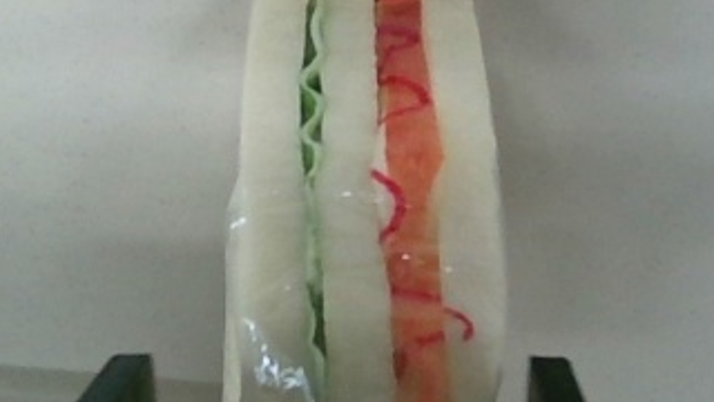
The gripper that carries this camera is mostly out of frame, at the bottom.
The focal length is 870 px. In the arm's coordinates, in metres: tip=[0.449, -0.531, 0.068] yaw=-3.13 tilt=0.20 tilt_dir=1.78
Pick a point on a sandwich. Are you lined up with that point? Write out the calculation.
Sandwich: pixel (373, 231)
Going straight down, the gripper lands at: (345, 387)
Gap right in the picture ≈ 0.006 m
Gap up in the picture ≈ 0.027 m
Picture right, in the arm's axes = (cos(yaw), sin(yaw)) = (cos(-3.13), sin(-3.13)) = (-1.000, -0.012)
Picture up, in the arm's axes = (-sin(yaw), cos(yaw)) = (0.012, -1.000)
Move = gap right * picture right + gap up * picture up = 0.006 * (-1.000, -0.012) + 0.027 * (0.012, -1.000) = (-0.006, -0.027) m
New position = tip + move = (0.449, -0.531) + (-0.006, -0.027) = (0.443, -0.558) m
Length of the move = sqrt((-0.006)^2 + (-0.027)^2) = 0.028 m
Lined up (within 0.02 m)? 0.028 >= 0.02, so no
